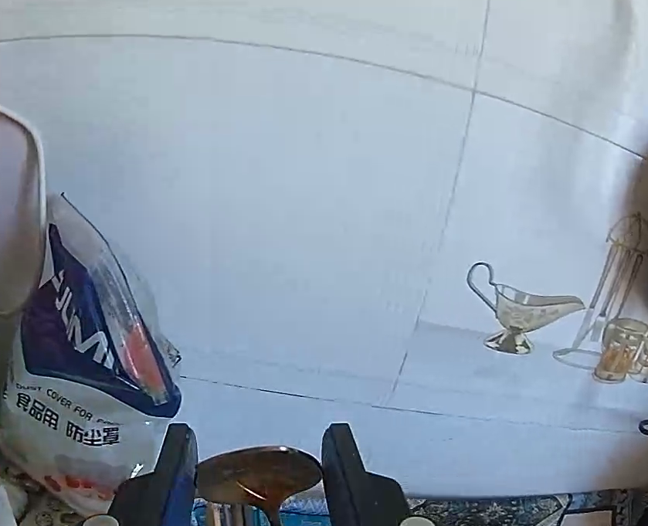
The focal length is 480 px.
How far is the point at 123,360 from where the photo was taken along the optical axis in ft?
0.910

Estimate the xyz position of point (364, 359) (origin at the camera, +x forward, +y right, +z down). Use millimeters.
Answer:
(416, 37, 85)

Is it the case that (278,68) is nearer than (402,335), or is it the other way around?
(278,68)

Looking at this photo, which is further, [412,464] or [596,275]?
[412,464]

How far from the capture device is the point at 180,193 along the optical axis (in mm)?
356

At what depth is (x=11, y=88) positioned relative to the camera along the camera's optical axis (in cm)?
31.2

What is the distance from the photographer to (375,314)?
40.1 cm

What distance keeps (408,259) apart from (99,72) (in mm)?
288

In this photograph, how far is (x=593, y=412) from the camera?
0.456 meters

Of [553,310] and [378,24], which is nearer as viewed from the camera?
[378,24]

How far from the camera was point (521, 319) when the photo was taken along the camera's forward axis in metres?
0.410

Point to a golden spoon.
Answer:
(261, 475)

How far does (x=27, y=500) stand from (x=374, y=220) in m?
0.392

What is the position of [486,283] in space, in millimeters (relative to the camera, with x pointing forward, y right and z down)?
(396, 142, 15)

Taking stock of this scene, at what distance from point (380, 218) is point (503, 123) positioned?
5.04 inches

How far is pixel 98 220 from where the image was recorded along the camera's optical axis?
35.7cm

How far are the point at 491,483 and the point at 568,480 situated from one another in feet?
0.379

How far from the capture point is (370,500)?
8.5cm
